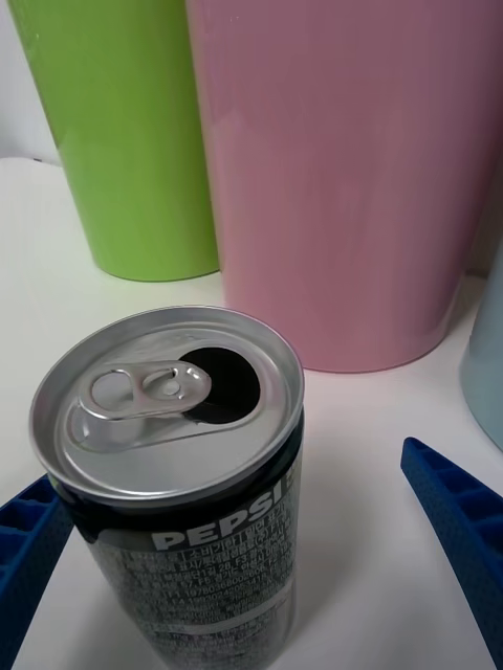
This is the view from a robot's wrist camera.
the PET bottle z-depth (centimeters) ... not in this picture
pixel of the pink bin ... <345, 177>
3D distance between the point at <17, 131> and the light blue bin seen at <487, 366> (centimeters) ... 74.9
